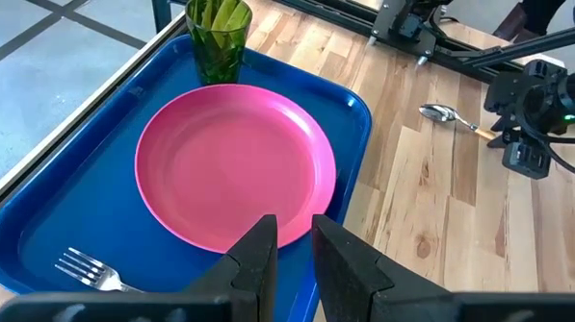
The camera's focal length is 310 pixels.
**If you stuck a marker halfway between the fork at <77, 264> and the green cup at <219, 18>, which side of the marker would the green cup at <219, 18> be on, left or right?**
Right.

**Coming at the fork at <77, 264> from the same side as the green cup at <219, 18>: is that the left or right in the camera image?**
Right.

**In normalised coordinates running from -1 at the left edge to +1 at the right edge, is the tray at <66, 211>'s horizontal coordinate positive or negative?**
Negative.

